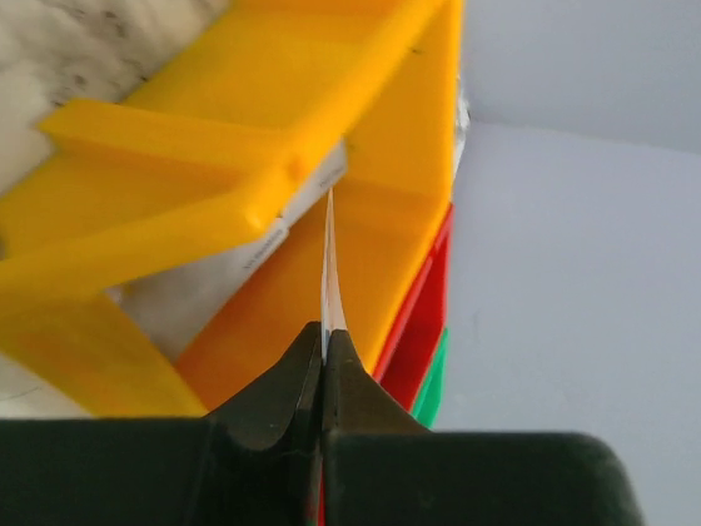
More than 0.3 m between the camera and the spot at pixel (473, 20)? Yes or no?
yes
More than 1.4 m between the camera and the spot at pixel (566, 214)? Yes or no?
no
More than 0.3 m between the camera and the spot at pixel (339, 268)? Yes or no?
no
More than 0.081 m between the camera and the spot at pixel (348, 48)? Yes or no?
yes
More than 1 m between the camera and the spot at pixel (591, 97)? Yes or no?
no
